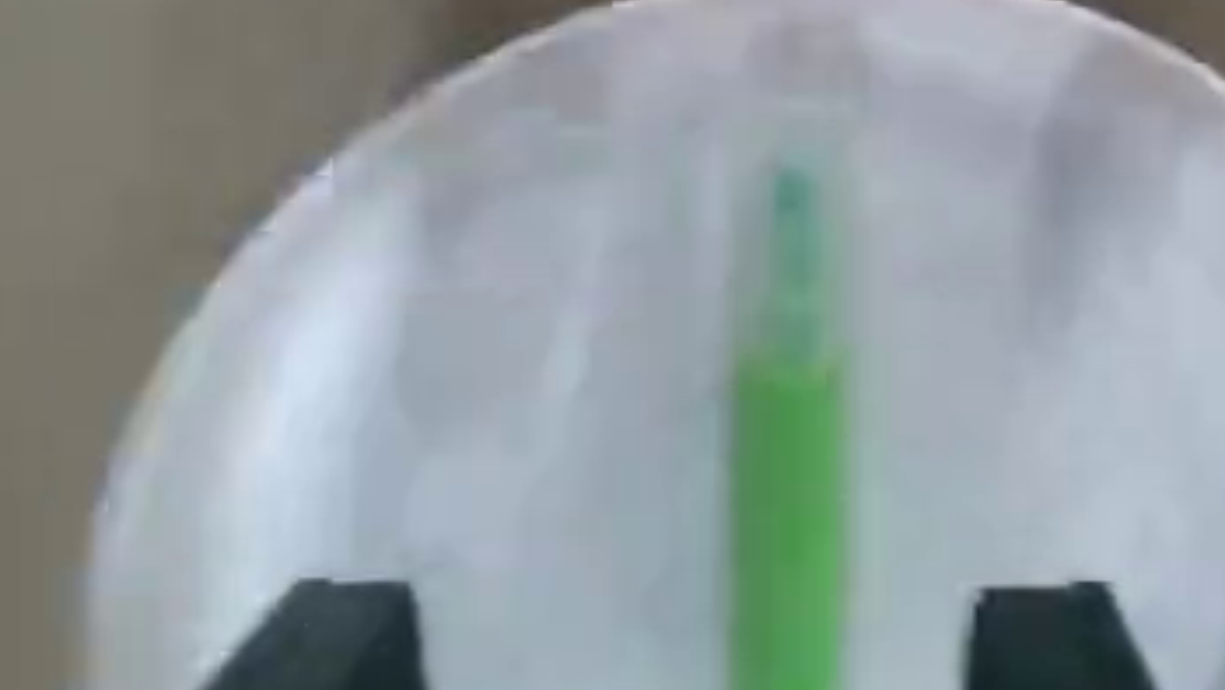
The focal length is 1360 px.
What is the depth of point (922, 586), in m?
0.190
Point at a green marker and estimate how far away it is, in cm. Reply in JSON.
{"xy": [792, 429], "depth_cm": 18.3}
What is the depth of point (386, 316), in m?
0.170
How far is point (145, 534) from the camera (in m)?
0.171
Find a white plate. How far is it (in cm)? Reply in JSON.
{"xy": [1149, 366], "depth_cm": 18.7}
